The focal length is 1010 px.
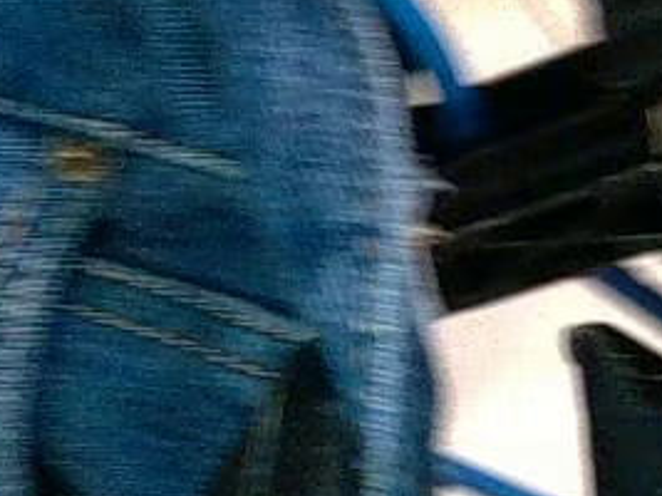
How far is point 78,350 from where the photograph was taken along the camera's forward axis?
0.132 meters

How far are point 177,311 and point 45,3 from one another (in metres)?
0.051

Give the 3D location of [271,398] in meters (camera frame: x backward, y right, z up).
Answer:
(-0.095, -0.005, -0.014)

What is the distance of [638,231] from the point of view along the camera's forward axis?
13.0 centimetres

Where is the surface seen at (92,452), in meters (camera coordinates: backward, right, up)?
(-0.133, -0.030, -0.026)

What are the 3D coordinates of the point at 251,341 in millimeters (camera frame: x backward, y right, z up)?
(-125, -9, -11)

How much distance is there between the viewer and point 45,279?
5.19 inches

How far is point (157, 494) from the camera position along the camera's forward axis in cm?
12.8

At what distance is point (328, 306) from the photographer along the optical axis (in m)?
0.102

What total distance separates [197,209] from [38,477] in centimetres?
4.2

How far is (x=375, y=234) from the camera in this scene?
10.0cm

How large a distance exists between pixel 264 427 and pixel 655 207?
0.208ft

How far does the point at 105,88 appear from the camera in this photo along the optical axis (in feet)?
0.457

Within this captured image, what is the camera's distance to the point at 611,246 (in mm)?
134

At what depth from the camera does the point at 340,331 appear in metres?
0.100

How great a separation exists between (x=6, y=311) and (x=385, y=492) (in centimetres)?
6.8

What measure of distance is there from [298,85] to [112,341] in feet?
0.145
